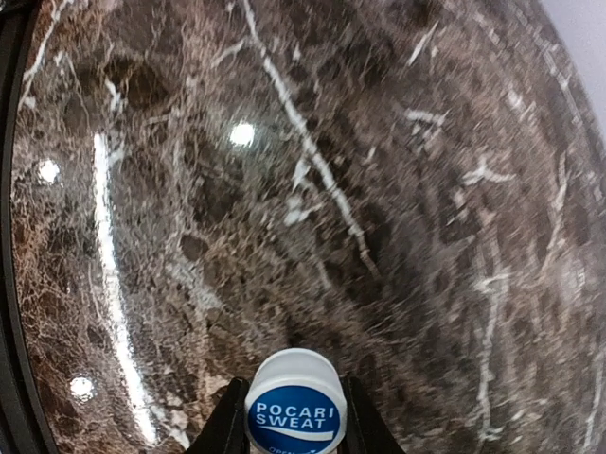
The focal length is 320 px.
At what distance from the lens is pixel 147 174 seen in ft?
0.610

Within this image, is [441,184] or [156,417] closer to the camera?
[156,417]

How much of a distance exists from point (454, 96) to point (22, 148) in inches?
13.77

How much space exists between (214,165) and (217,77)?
66 mm

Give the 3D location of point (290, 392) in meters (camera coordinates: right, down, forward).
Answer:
(-0.001, 0.042, 0.076)

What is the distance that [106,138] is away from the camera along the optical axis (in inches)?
7.19

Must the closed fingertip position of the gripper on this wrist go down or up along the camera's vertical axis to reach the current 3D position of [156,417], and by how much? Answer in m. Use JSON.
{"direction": "down", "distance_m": 0.066}

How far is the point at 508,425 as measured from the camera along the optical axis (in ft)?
0.729

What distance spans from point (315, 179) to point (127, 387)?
18.0 cm

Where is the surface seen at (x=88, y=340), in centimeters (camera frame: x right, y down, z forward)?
(-12.6, 7.0, 16.4)

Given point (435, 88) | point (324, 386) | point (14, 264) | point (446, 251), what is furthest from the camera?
point (435, 88)

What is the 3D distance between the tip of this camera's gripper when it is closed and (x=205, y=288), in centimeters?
10.7

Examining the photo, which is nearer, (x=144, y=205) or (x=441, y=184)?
(x=144, y=205)

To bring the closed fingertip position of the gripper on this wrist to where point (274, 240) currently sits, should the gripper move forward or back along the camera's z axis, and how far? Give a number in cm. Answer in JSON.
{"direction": "forward", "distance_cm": 10.5}

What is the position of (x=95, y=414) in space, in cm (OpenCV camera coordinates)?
(-12.7, 11.9, 15.6)

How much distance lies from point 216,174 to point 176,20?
0.134 metres

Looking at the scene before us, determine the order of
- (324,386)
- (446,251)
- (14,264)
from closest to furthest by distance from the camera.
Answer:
(324,386) → (14,264) → (446,251)

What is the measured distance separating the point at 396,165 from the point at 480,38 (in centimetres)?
22.2

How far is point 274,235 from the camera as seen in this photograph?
7.83 inches

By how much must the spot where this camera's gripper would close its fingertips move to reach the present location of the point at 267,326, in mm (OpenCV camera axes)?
(-16, 8, 97)

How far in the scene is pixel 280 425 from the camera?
0.075 metres

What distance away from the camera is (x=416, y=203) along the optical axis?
0.738ft

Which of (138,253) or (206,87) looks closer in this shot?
(138,253)

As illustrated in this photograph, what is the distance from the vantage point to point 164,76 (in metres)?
0.197

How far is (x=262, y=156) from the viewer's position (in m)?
0.204

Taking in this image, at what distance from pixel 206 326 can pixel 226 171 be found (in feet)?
0.314

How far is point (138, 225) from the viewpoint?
18.1 cm
